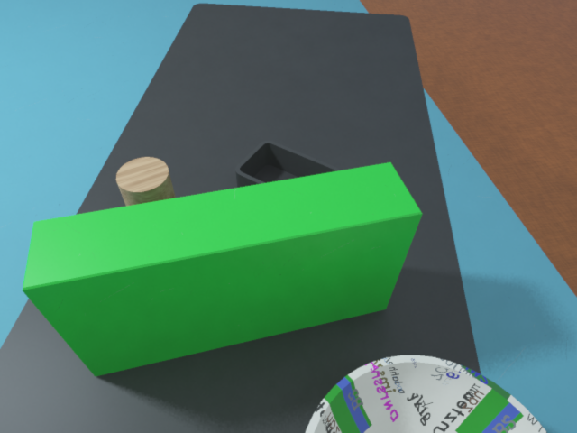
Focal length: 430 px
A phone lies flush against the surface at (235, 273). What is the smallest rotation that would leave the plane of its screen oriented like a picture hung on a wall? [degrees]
0°
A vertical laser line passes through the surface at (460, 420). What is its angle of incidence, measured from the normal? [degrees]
52°
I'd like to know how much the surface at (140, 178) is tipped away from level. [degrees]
0°
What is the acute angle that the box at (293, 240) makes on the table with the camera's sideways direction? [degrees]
14°
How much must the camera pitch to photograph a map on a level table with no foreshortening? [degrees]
41°
